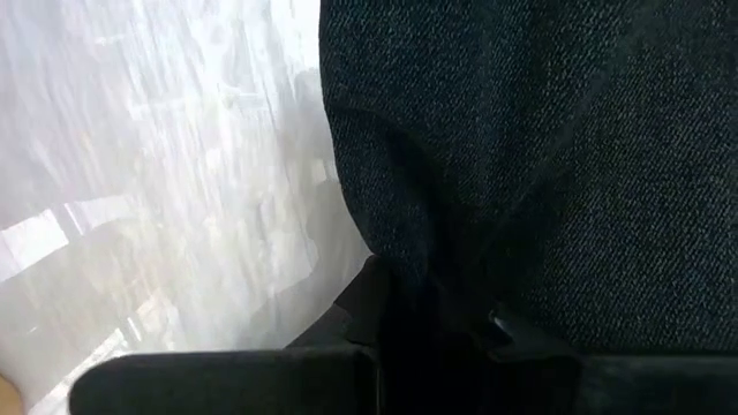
The range from the camera to pixel column 528, row 227 is 9.7cm.
From where the picture was taken, pixel column 477, row 330 is about 6.4cm away.
The distance from the camera to pixel column 549, row 367 is 4.0cm.
distance from pixel column 147, row 311 to pixel column 321, row 173 is roughly 13.4cm
